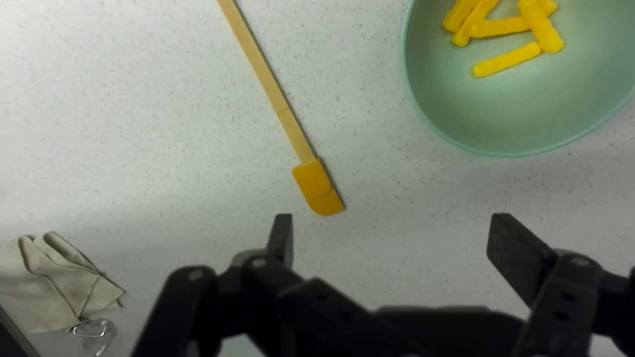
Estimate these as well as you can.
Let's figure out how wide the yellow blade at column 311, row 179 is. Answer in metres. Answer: Close to 0.034 metres.
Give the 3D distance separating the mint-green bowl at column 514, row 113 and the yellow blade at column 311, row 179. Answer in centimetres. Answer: It comes to 20.4 centimetres.
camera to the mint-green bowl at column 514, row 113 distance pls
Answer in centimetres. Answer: Maybe 31.4 centimetres.
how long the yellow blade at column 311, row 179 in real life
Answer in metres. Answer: 0.069 metres, roughly.
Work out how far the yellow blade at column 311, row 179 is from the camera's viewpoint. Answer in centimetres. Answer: 40.0 centimetres or so.
